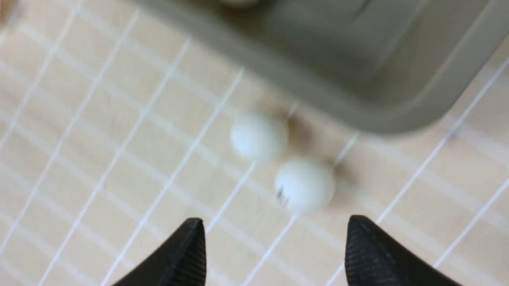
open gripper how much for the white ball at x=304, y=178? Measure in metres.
My estimate is 0.038m.
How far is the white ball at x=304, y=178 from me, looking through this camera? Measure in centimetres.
22.6cm, roughly.
